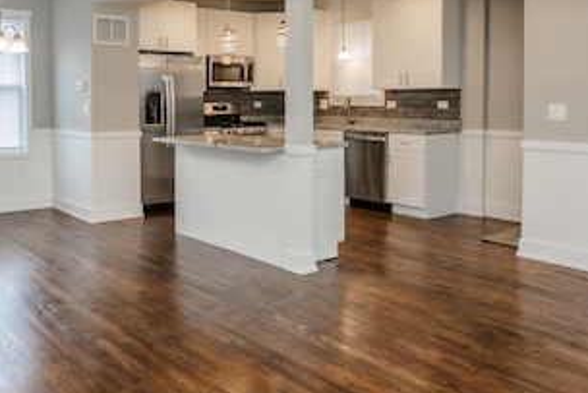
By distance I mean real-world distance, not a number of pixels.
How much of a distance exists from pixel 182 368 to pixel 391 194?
14.6 ft

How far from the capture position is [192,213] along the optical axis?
229 inches

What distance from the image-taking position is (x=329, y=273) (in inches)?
188

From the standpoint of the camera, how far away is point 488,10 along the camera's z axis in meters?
6.77

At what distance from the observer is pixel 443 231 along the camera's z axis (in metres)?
6.34

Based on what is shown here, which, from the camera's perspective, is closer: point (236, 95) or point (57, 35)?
point (57, 35)

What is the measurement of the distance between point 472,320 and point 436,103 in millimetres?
3972

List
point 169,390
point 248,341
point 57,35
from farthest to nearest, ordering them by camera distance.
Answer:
point 57,35 → point 248,341 → point 169,390

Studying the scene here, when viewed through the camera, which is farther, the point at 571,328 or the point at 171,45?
the point at 171,45

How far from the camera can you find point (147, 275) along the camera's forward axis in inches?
181

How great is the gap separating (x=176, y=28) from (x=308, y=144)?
131 inches

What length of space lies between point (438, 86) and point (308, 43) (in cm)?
272

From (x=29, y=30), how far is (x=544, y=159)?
213 inches

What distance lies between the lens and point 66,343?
10.9ft

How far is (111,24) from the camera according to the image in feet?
20.5

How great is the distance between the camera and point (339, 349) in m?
3.41

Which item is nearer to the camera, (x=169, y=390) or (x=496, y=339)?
(x=169, y=390)

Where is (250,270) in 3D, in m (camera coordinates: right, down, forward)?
(-0.35, 0.54, 4.81)

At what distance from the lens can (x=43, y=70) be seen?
22.5 feet

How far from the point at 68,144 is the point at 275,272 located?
10.7ft

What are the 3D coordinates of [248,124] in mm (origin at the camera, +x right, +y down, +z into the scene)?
(-619, -957, 8230)

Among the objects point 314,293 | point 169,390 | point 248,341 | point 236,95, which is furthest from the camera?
point 236,95

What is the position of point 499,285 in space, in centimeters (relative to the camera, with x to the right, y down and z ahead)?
(138, 59, 461)
